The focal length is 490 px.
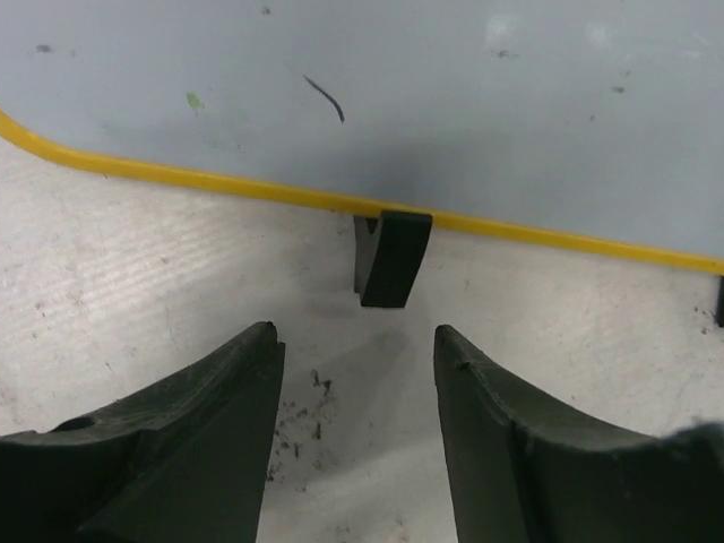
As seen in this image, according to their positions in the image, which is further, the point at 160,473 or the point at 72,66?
the point at 72,66

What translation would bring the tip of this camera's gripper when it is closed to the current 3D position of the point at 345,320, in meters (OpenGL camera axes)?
(-0.003, 0.003, -0.007)

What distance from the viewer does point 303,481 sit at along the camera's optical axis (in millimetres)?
156

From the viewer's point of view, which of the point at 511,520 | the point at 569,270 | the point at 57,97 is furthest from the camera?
the point at 569,270

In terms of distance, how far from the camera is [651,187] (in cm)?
12.3

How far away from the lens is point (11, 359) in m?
0.14

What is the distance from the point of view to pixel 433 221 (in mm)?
133

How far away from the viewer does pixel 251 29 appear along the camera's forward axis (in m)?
0.09

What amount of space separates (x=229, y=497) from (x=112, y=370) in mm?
68

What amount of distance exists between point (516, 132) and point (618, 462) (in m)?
0.09

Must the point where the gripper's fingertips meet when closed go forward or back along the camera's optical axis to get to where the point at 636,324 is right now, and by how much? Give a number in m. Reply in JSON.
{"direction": "forward", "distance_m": 0.026}

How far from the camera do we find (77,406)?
0.468 feet

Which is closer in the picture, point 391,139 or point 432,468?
point 391,139

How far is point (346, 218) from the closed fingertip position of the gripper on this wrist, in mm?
36

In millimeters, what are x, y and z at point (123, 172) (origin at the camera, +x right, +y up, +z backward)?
(-59, 24, -122)

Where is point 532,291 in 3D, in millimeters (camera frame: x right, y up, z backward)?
(59, -7, -167)

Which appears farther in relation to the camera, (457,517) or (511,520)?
(457,517)

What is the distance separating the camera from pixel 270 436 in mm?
133

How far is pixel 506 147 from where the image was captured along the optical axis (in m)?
0.11

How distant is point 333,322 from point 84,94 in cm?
8.9

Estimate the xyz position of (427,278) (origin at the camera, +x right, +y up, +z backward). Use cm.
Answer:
(2.1, -0.2, -16.0)

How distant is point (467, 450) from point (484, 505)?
14 millimetres

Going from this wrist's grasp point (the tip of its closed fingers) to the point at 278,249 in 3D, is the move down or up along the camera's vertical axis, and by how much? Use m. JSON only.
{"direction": "up", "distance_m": 0.026}

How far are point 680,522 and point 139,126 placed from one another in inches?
4.63

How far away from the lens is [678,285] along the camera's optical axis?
0.18 m

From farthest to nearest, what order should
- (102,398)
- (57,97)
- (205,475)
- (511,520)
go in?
(102,398)
(57,97)
(205,475)
(511,520)

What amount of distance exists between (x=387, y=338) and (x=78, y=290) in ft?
0.30
